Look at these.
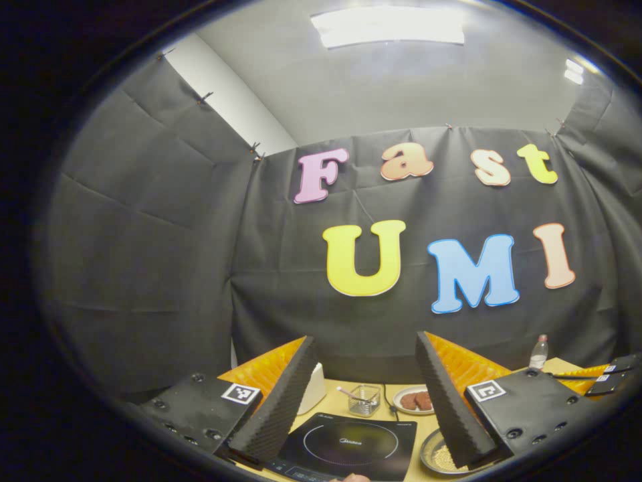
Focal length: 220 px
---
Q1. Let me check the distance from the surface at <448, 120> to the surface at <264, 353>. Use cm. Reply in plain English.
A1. Just about 340.7 cm.

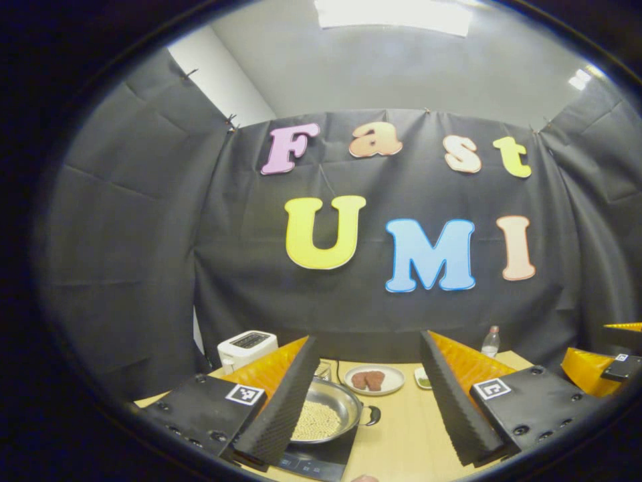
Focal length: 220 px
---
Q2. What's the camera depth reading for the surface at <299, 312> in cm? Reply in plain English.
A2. Estimated at 87.1 cm.

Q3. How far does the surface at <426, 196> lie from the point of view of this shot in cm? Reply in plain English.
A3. It's about 83.6 cm away.

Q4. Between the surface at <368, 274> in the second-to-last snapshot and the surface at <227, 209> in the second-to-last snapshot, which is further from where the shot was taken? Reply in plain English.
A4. The surface at <227, 209> in the second-to-last snapshot is the more distant one.

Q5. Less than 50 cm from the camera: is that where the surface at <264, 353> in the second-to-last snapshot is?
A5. No

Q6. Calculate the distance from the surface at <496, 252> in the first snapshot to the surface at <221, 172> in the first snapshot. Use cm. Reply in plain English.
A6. Somewhere around 154.5 cm.

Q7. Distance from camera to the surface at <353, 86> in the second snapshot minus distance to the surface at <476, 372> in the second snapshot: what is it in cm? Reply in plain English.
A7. It's 206.0 cm deeper.

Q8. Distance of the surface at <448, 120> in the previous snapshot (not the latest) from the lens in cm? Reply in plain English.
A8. Depth: 210.6 cm.

